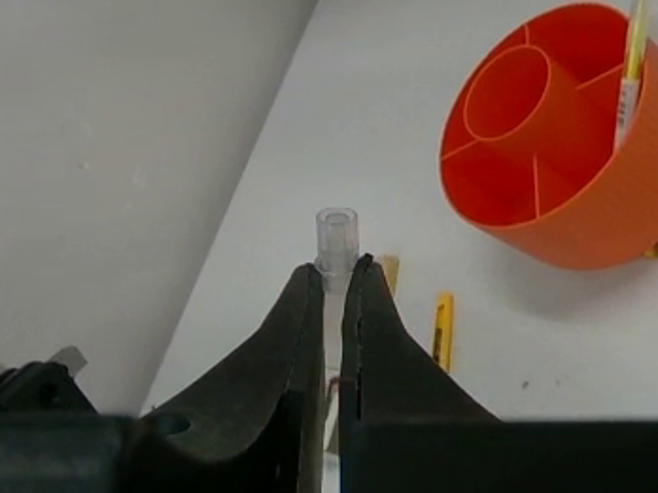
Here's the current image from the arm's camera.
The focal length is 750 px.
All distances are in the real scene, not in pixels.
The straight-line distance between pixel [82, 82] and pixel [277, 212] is 27.6 centimetres.
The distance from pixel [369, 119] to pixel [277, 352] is 66.9 centimetres.
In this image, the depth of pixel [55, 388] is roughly 25.9 centimetres.
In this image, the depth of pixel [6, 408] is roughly 24.8 centimetres.
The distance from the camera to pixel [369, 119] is 75.0 centimetres.
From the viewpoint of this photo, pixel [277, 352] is 9.9 centimetres away.
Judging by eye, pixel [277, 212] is 82.8 centimetres from the camera.
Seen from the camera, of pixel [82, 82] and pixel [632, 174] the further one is pixel [82, 82].
